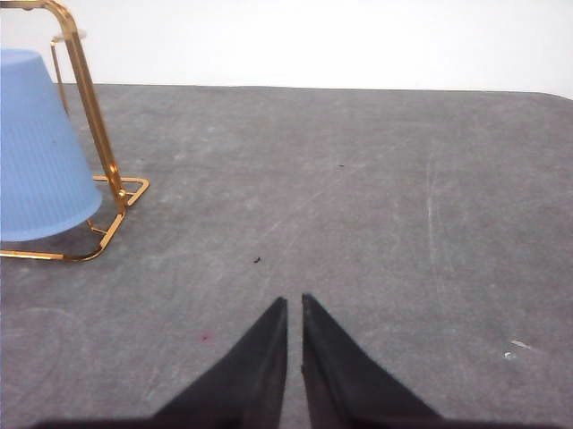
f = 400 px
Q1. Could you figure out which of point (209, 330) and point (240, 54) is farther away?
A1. point (240, 54)

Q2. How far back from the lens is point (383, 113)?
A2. 583 mm

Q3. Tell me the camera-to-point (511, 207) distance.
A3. 378 mm

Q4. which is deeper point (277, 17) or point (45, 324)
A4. point (277, 17)

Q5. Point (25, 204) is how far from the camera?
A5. 260 mm

